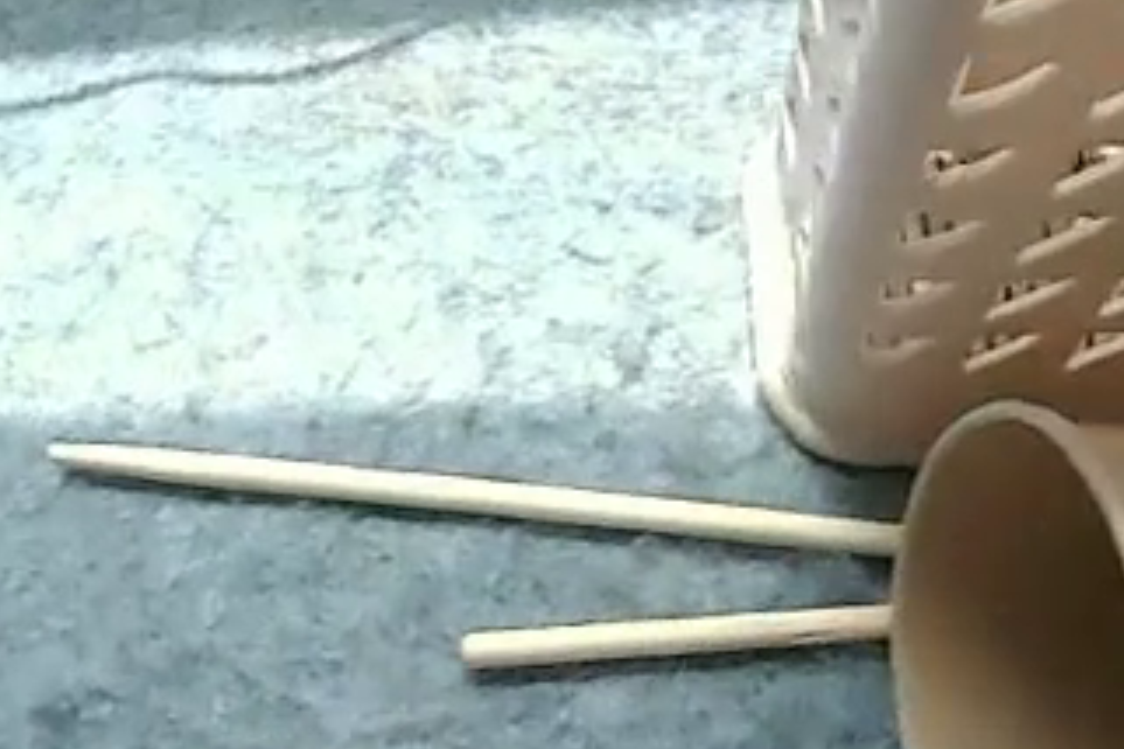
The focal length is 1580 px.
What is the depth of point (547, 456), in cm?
27.4
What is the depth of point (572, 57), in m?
0.31
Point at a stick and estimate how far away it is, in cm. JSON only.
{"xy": [775, 628], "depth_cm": 25.1}
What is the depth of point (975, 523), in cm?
23.6
